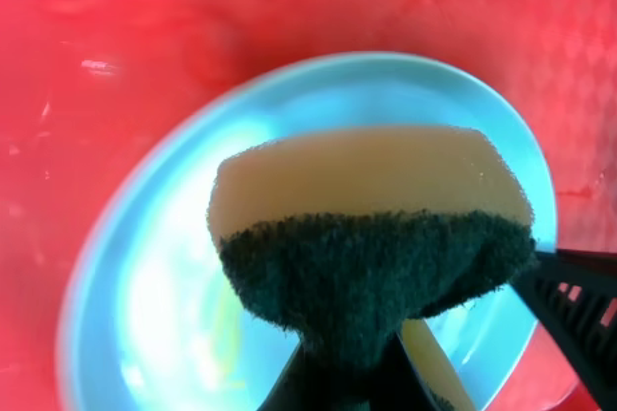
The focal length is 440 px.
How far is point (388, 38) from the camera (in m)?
0.162
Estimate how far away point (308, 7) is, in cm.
14.5
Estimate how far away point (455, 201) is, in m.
0.062
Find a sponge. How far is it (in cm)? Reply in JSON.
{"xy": [371, 218], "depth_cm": 6.0}
